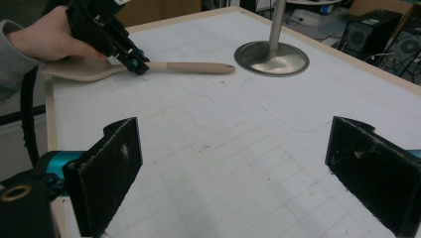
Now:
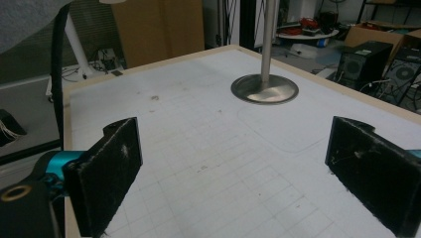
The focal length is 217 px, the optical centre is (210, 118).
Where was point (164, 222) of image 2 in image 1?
[162, 209]
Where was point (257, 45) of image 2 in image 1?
[260, 8]
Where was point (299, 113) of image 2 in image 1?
[310, 88]
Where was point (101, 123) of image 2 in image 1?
[88, 92]
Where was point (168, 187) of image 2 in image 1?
[166, 169]
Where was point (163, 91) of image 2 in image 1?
[158, 57]
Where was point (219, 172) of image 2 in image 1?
[223, 152]
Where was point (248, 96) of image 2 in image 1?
[254, 66]
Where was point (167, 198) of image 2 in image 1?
[165, 181]
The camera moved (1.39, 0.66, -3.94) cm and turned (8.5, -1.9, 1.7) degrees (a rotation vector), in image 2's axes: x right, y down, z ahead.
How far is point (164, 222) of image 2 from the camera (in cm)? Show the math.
Same point in image 1: (162, 209)
Lens distortion: small
Without the rotation = (162, 209) rotated by (-8.5, 1.9, -1.7) degrees = (169, 250)
Shift in y = 250 − 222 = 28 px
Pixels from centre = 250 − 118 = 132 px
Depth = (focal length × move down − pixels from centre × move ahead) ÷ shift = (217 × 0.66 − 132 × (-3.94)) ÷ 28 = (143.22 − (-520.08)) ÷ 28 = 663.3 ÷ 28 = 23.7 cm
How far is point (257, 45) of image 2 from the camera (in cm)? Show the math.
Same point in image 1: (260, 8)
Lens distortion: small
Without the rotation = (260, 8) rotated by (-8.5, 1.9, -1.7) degrees = (262, 44)
Shift in x = 262 − 257 = 5 px, too small to triangulate
Estimated depth ≈ 178.2 cm
